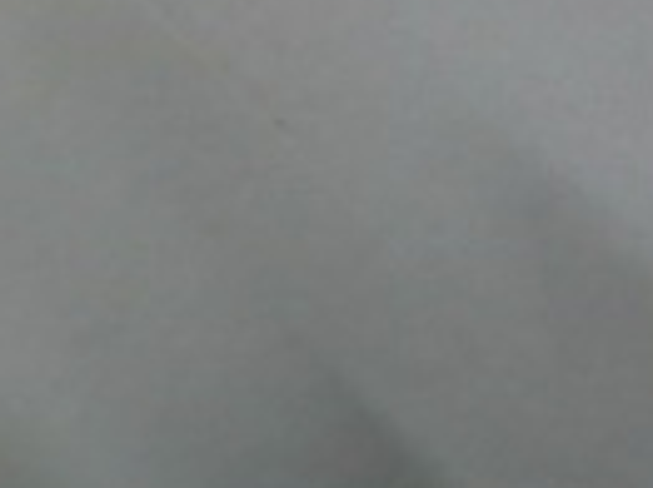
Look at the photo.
Prompt: Going by depth from the camera, is the surface at (62, 410) the nearer one relative to the surface at (366, 117)? (Y/N)
Response: Y

Prompt: Between the surface at (241, 351) and the surface at (366, 117), how far is it, in cm?
Response: 3.9 cm

Prompt: How far back from the lens is the surface at (246, 7), in cm?
Response: 16.2 cm

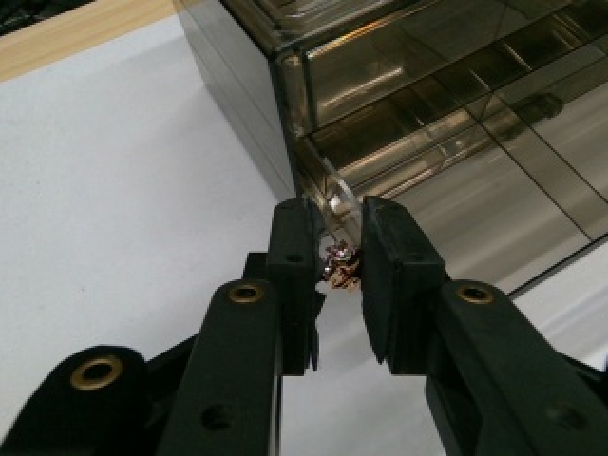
Prompt: Going by depth from the camera, is the surface at (350, 78) the nearer one relative to the surface at (194, 38)? (Y/N)
Response: Y

Prompt: Between the surface at (443, 339) and the surface at (344, 40), how far is it, in cm?
Response: 8.0 cm

Prompt: How far back from the lens is the surface at (386, 253), in cm?
Response: 8.3 cm

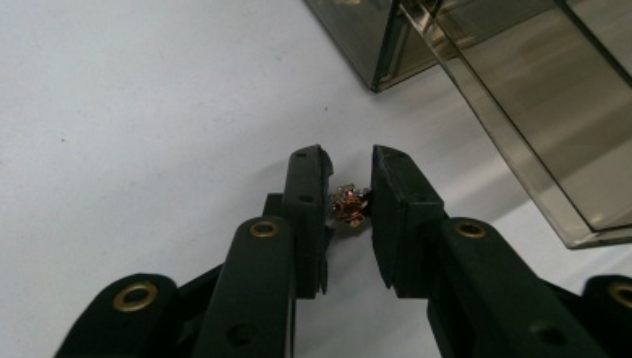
Prompt: Going by depth from the camera, is the surface at (28, 44) the nearer one relative to the surface at (357, 28)? (Y/N)
Response: N

Prompt: Between the surface at (357, 28) and the surface at (17, 337), how far is it, in cm?
Response: 13.4 cm

Prompt: How far back from the lens is the surface at (26, 232), in cm?
Response: 11.0 cm

